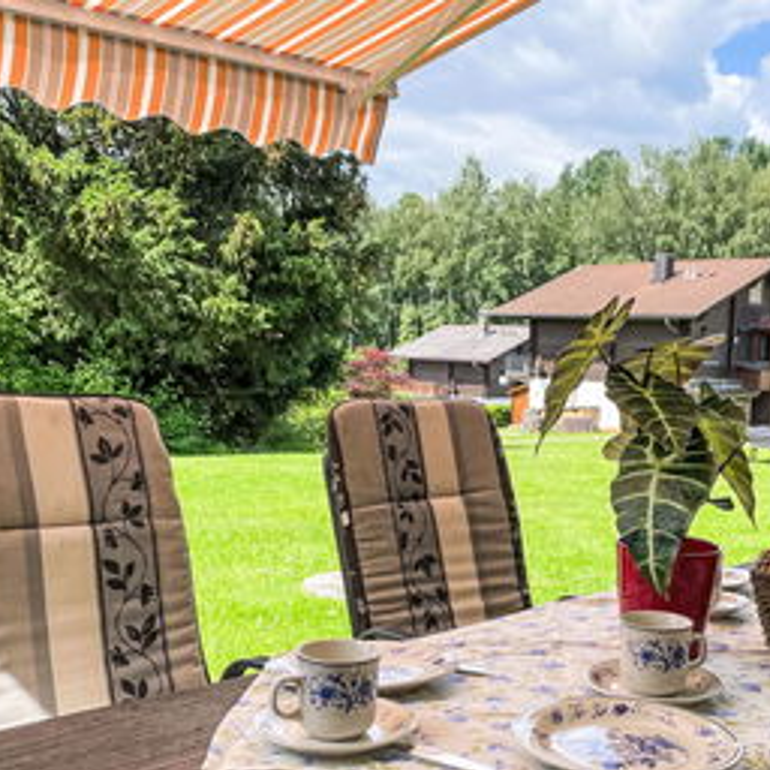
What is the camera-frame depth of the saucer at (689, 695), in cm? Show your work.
Edge pixels: (588, 677), (721, 688)
True size across the line of sight ≈ 17.2 cm
Size in pixels = √((721 - 588)² + (688 - 677)²) = 133 px
Focal length ≈ 1040 px
Depth = focal length · true size / size in pixels = 1040 · 17.2 / 133 = 134.5 cm
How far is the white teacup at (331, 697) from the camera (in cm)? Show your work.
Edge pixels: (269, 691), (377, 691)
True size across the line of sight ≈ 11.3 cm
Size in pixels = 377 - 269 = 108 px
Depth = focal length · true size / size in pixels = 1040 · 11.3 / 108 = 108.8 cm
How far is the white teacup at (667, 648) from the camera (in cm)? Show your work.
Edge pixels: (661, 610), (661, 697)
True size across the line of sight ≈ 10.6 cm
Size in pixels = 697 - 610 = 87 px
Depth = focal length · true size / size in pixels = 1040 · 10.6 / 87 = 126.7 cm
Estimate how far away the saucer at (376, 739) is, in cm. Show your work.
Edge pixels: (266, 740), (417, 721)
True size across the line of sight ≈ 16.3 cm
Size in pixels = √((417 - 266)² + (740 - 721)²) = 152 px
Depth = focal length · true size / size in pixels = 1040 · 16.3 / 152 = 111.5 cm
